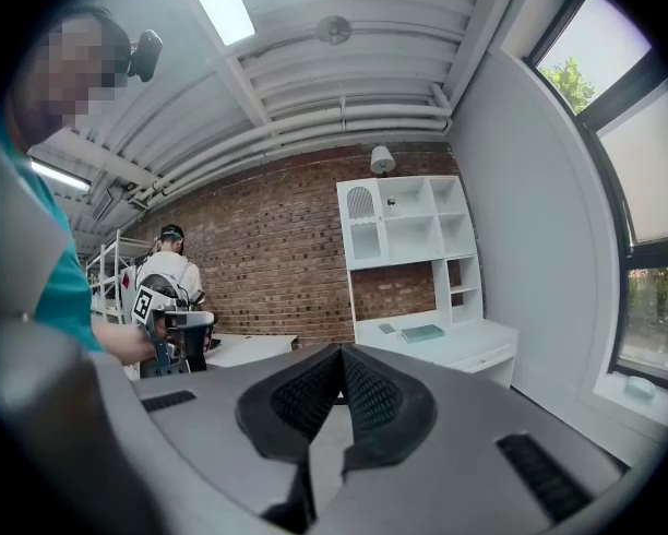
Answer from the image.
(1) Identify whichever of the spot at pixel (357, 252) and the spot at pixel (195, 330) lies farther from the camera. Reply in plain English.
Solution: The more distant is the spot at pixel (357, 252).
(2) Work out how far the spot at pixel (211, 225) is from the camera's viewpoint. Reply in plain English.
Solution: That's 1.64 m.
(3) Give me the direct distance from the spot at pixel (401, 236) to the spot at pixel (357, 252). Reply in plain English.
Solution: Estimated: 0.49 m.
